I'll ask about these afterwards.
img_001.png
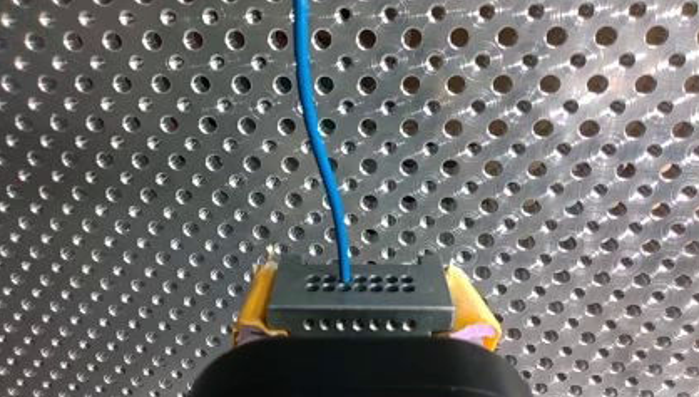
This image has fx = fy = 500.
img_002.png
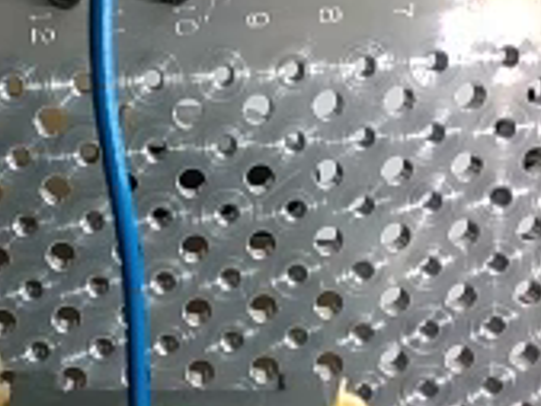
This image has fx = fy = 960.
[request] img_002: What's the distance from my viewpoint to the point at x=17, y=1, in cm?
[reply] 26.5 cm
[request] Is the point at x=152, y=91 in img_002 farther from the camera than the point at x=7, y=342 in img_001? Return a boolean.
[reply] false
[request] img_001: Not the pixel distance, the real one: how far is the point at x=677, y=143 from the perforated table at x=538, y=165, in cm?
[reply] 5.9 cm
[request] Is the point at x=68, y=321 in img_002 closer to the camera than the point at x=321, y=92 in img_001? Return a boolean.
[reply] false
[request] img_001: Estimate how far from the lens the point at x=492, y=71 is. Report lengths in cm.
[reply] 22.4 cm
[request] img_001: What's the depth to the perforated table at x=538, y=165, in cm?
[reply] 24.4 cm
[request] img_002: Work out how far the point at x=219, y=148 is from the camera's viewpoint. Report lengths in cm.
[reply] 28.4 cm
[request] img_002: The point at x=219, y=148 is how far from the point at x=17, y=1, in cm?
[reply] 7.0 cm
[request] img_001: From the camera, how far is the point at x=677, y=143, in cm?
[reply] 22.7 cm
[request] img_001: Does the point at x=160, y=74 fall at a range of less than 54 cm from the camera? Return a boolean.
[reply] true
